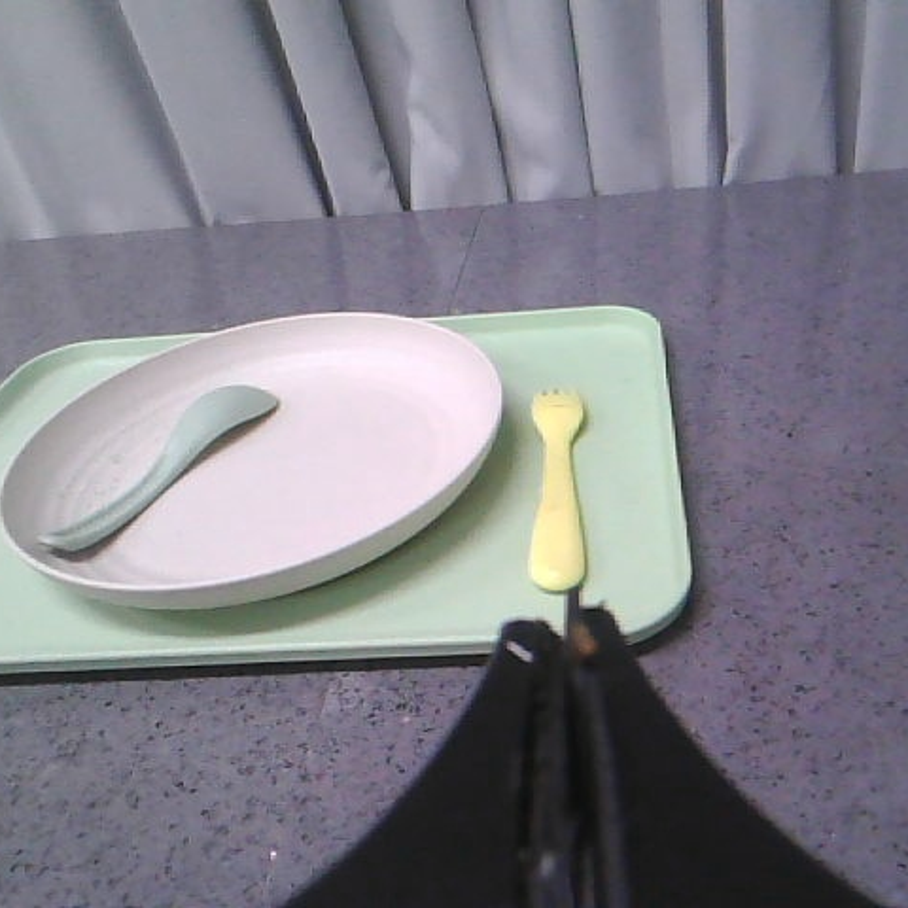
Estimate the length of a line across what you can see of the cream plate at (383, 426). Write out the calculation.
Actual size ~ 21.7 cm
Edge pixels: (2, 525), (501, 400)
Size in pixels = sqrt((501 - 2)**2 + (525 - 400)**2) = 514 px
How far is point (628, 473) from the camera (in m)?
0.423
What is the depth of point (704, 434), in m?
0.449
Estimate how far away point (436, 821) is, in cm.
7.2
